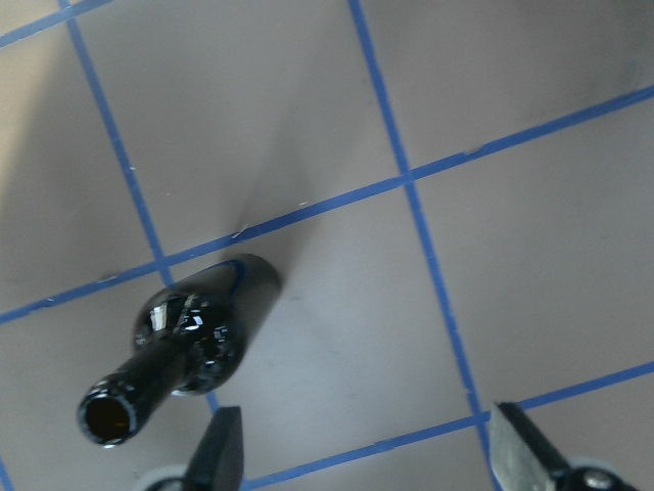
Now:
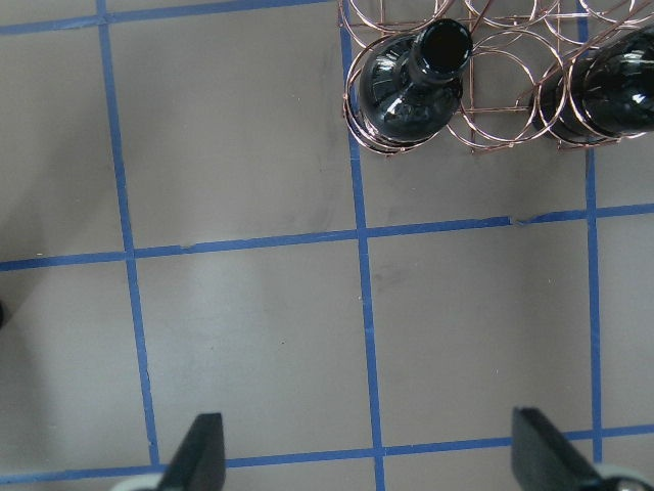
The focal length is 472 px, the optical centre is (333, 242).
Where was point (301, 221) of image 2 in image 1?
[606, 85]
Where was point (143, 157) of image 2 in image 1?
[402, 57]
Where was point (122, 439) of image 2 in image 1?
[437, 392]
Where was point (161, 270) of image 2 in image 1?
[448, 186]
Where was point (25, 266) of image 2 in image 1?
[290, 220]
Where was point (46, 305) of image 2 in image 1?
[322, 259]
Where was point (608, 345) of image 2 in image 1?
out of view
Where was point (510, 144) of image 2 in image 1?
out of view
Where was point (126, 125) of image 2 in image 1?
[375, 24]
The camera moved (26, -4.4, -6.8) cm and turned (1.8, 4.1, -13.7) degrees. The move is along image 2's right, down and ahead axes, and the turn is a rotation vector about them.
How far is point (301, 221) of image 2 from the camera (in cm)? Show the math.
Match in image 1: (606, 85)
Lens distortion: small
Without the rotation = (606, 85) rotated by (-1.8, -4.1, 13.7) degrees = (587, 169)
Parallax in x = 587 - 301 = 286 px
Pixels from centre = 587 - 333 = 254 px
Depth = (focal length * move right - pixels from centre * move ahead) / parallax = (472 * 26 - 254 * (-6.8)) / 286 = (12272 - (-1727.2)) / 286 = 13999.2 / 286 = 48.9 cm
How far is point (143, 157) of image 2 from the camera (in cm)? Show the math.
Match in image 1: (402, 57)
Lens distortion: small
Without the rotation = (402, 57) rotated by (-1.8, -4.1, 13.7) degrees = (407, 93)
Parallax in x = 407 - 143 = 264 px
Pixels from centre = 407 - 333 = 74 px
Depth = (focal length * move right - pixels from centre * move ahead) / parallax = (472 * 26 - 74 * (-6.8)) / 264 = (12272 - (-503.2)) / 264 = 12775.2 / 264 = 48.4 cm
